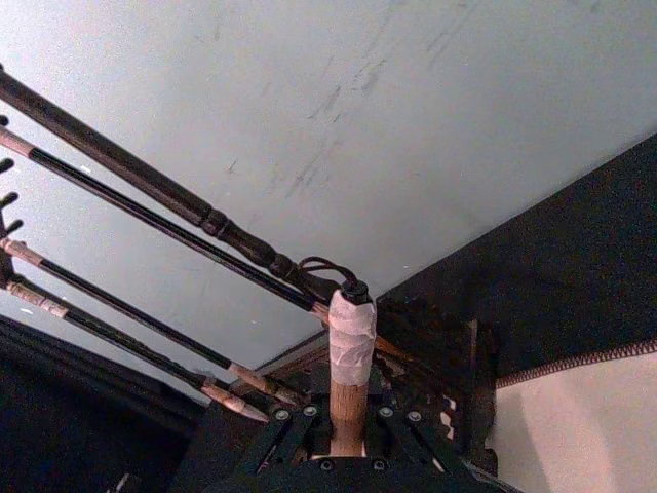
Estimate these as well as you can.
lens-to-spot at pixel (x=601, y=197) distance:
0.27 m.
handle pixel:
(x=349, y=396)
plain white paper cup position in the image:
Not visible.
the spot at pixel (x=355, y=352) distance from lens:
0.13 m.
